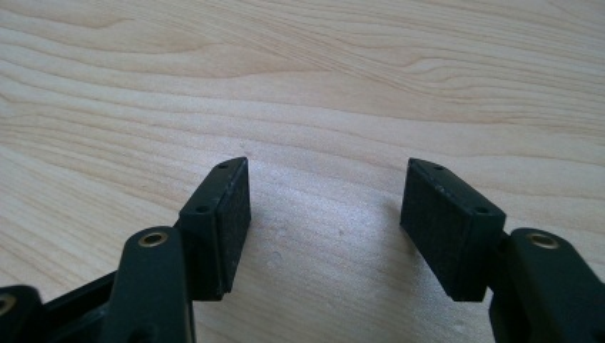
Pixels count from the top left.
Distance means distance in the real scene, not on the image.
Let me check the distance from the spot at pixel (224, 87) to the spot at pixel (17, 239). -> 3.6 in
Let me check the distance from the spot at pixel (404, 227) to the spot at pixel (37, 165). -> 5.5 in
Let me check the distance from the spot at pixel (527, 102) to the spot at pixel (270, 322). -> 5.4 in
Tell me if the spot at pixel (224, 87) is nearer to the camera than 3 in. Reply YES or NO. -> NO
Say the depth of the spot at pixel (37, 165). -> 4.6 in
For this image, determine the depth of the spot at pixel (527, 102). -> 5.3 in
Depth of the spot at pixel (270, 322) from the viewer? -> 3.6 in
